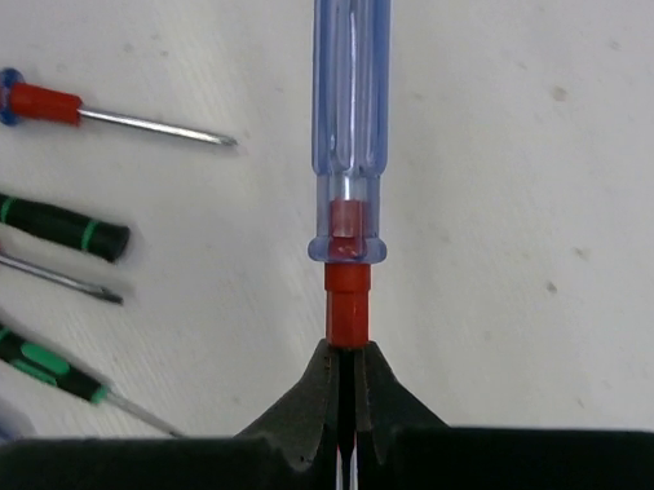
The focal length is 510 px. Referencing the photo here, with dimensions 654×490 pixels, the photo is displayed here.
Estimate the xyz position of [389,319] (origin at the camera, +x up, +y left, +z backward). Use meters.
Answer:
(-0.040, -0.033, -0.267)

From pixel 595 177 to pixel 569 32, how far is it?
0.275 feet

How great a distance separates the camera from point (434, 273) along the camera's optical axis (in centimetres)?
27.2

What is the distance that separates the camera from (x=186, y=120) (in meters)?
0.248

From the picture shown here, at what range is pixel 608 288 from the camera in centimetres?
29.3

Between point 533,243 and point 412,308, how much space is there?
0.264ft

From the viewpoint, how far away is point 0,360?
0.758ft

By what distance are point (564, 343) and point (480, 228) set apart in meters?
0.086

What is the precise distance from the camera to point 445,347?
27.3cm

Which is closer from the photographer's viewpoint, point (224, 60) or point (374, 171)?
point (374, 171)

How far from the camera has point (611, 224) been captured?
0.963 ft

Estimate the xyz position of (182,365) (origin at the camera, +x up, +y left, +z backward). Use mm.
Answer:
(-58, 70, -246)

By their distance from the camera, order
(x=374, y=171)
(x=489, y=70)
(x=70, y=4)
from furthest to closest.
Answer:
(x=489, y=70) > (x=70, y=4) > (x=374, y=171)

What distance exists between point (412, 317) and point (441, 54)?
0.462 feet

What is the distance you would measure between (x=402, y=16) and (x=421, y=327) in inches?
6.46

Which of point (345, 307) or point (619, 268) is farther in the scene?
point (619, 268)

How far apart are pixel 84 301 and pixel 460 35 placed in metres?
0.234

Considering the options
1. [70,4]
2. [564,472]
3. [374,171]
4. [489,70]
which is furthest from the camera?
[489,70]

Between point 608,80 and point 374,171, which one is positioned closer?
point 374,171

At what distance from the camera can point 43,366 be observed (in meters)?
0.225

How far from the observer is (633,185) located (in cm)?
29.7

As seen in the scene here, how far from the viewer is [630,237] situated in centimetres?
29.6

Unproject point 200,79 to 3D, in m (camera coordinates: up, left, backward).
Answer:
(0.079, 0.060, -0.249)
